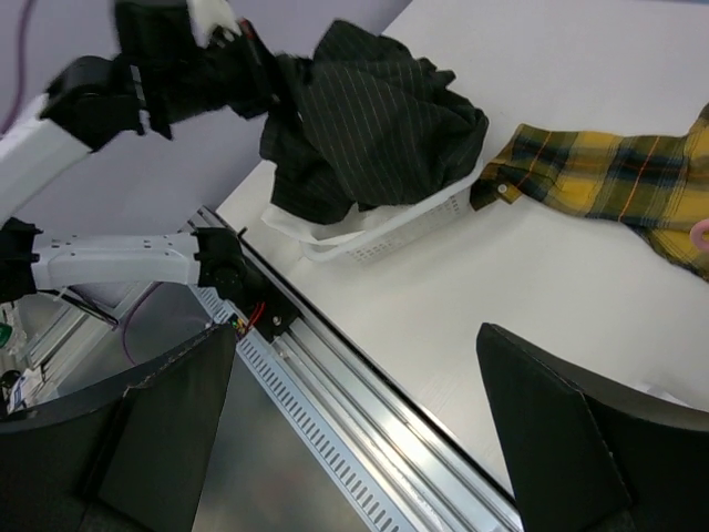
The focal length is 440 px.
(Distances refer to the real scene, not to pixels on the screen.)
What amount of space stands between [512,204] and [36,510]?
619mm

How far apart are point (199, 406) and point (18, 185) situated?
0.449 metres

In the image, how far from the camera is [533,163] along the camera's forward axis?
58.9 centimetres

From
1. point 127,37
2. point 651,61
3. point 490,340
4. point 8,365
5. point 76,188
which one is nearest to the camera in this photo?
point 490,340

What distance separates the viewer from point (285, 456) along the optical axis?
579 mm

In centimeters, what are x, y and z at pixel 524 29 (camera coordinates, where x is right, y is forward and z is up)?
(29.5, 76.4, 42.9)

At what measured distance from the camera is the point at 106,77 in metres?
0.400

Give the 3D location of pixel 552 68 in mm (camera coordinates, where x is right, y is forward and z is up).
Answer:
(312, 693, 326)

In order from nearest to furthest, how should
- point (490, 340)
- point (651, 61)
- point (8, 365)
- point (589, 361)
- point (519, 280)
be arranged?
point (490, 340), point (589, 361), point (519, 280), point (651, 61), point (8, 365)

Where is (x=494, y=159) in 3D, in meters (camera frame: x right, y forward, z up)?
(0.200, 0.637, 0.164)

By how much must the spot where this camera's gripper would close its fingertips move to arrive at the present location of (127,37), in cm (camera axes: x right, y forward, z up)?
(-20.4, 23.4, 22.8)

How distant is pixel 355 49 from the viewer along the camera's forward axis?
51.9cm

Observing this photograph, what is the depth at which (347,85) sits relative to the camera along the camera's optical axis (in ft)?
1.596

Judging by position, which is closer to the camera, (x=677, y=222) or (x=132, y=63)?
(x=132, y=63)

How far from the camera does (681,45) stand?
608 mm

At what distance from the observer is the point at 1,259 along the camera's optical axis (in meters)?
0.492

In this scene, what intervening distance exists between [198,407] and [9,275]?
0.536 m

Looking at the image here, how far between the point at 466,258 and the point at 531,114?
0.263 meters

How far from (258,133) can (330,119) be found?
48.8 cm

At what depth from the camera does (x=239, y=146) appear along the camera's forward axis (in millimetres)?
923

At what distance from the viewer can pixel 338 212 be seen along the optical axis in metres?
0.589

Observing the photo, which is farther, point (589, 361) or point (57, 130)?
point (589, 361)

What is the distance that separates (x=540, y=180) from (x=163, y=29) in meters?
0.471

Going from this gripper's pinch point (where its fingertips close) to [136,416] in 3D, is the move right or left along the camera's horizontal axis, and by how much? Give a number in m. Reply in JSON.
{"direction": "left", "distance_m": 0.042}

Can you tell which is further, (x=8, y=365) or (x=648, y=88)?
(x=8, y=365)

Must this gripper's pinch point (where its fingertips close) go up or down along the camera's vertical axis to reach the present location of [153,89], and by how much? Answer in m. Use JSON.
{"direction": "up", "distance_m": 0.197}

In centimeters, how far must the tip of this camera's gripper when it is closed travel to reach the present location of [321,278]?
55.0
